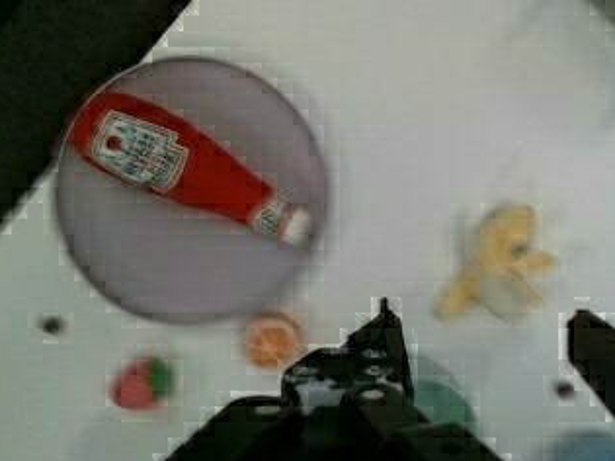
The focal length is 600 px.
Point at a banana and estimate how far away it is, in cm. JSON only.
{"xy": [502, 258], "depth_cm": 57.9}
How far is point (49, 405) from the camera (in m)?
0.578
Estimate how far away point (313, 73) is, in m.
0.586
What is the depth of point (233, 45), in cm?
58.5
